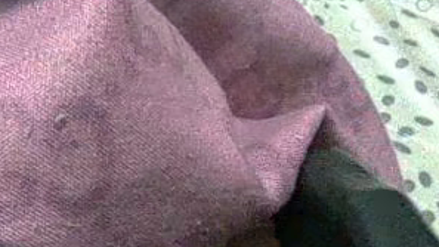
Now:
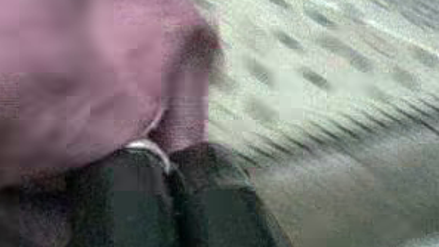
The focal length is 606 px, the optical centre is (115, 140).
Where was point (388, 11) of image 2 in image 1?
out of view
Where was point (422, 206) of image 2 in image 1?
out of view
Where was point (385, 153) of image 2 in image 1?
out of view
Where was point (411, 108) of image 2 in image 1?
out of view
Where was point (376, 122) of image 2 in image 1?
out of view
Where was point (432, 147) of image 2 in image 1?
out of view
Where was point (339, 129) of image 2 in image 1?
out of view
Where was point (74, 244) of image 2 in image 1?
on the gripper
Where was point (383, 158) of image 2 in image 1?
out of view
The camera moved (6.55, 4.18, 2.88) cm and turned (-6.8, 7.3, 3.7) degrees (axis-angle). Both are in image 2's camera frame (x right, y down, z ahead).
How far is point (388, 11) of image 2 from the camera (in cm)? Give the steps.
Match in image 1: out of view, so can't triangulate
Depth ≈ 23.6 cm
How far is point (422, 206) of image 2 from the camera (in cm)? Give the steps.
Match in image 1: out of view, so can't triangulate
Depth ≈ 21.4 cm
